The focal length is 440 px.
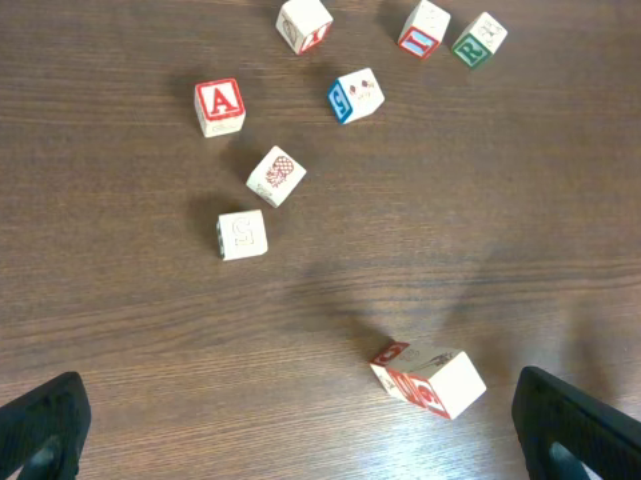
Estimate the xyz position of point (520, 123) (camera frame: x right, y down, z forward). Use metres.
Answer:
(0.198, -0.116, 0.437)

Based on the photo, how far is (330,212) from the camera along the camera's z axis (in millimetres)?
360

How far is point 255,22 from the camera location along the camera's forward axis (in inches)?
14.51

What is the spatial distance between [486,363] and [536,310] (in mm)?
74

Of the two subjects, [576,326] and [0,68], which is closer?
[0,68]

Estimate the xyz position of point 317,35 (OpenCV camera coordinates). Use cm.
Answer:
(-0.3, -17.1, 36.2)

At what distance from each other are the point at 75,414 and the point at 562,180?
0.47 m

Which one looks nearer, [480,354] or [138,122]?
[138,122]

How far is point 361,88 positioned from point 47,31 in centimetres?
24.3

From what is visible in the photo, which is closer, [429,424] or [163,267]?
[163,267]

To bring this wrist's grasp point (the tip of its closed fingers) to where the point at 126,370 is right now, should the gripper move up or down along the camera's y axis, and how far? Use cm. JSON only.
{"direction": "down", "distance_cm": 5.6}

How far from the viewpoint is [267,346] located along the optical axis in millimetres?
326

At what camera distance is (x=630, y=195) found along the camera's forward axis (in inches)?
18.38

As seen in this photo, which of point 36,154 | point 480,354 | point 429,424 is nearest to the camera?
point 36,154

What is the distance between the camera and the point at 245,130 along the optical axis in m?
0.35

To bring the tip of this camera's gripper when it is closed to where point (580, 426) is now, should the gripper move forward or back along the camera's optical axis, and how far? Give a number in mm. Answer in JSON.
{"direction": "back", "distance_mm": 19}

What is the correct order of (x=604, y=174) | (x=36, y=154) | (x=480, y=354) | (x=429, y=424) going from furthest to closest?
(x=604, y=174) > (x=480, y=354) > (x=429, y=424) > (x=36, y=154)

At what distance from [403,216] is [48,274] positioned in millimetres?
278

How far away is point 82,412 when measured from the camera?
0.299 feet

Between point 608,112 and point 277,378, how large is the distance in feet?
1.47

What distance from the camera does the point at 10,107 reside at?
29.9 cm

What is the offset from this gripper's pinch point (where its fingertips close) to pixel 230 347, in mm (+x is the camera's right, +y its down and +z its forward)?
(-62, 45, 222)

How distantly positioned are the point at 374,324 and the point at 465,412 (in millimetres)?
110

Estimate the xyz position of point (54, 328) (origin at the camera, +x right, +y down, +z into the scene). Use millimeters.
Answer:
(-181, 60, 285)

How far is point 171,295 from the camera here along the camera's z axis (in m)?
0.31

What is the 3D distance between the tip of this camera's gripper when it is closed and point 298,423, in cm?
25.1

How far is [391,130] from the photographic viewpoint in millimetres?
391
